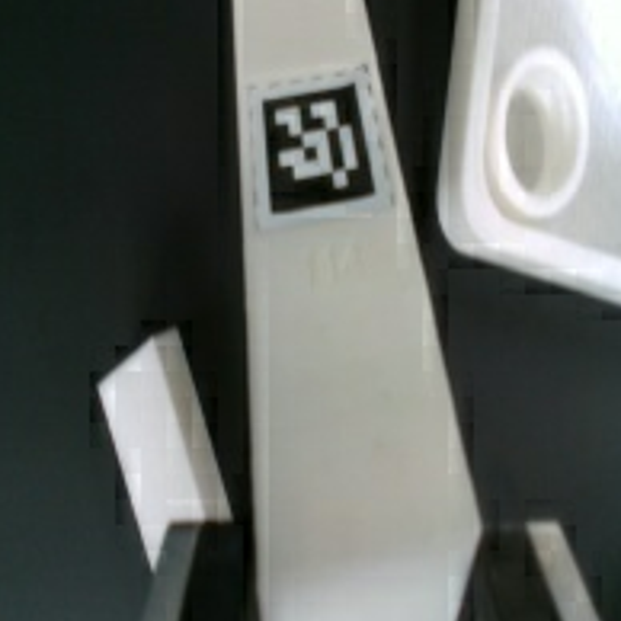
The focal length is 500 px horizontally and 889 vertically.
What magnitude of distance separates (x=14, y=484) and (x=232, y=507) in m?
0.085

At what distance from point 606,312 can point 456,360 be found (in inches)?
2.41

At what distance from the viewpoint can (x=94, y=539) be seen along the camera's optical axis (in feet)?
0.666

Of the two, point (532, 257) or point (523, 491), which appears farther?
point (523, 491)

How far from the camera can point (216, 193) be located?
200 millimetres

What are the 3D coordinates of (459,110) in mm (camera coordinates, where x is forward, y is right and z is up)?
(178, 53, 40)

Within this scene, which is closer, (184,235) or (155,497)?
(155,497)

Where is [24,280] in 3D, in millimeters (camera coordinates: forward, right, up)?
(201, -112, 7)

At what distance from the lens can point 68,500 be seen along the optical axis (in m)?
0.203

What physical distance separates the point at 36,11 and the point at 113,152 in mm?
42

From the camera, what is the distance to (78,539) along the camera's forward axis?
0.666 feet

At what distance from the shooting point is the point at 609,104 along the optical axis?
0.195 meters

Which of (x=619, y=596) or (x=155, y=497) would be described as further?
(x=619, y=596)

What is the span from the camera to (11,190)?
0.200 meters

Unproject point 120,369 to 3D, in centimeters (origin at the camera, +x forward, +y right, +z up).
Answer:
(17.0, -6.3, -1.1)

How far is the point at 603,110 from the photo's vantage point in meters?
0.195

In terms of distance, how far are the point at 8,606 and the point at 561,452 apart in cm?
22.2

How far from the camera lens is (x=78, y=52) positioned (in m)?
0.199

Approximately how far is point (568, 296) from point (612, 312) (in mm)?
18

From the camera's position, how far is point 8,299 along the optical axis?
20.1cm

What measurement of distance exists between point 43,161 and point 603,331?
225 millimetres
